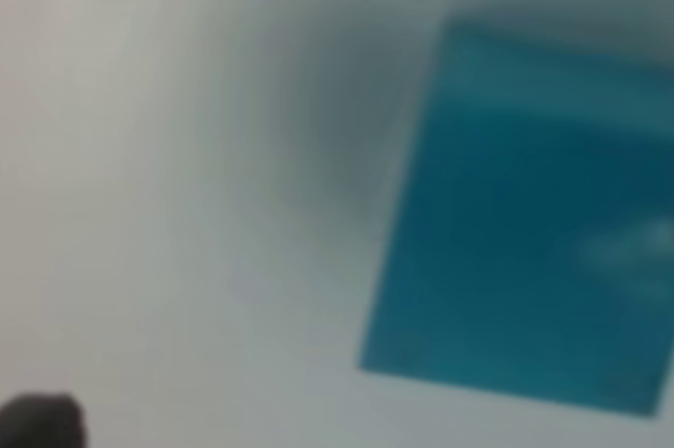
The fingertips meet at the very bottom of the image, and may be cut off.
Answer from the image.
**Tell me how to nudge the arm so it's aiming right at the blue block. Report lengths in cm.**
right: 0.8 centimetres, up: 1.5 centimetres

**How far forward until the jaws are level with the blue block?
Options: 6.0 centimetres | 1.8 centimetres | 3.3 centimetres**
3.3 centimetres

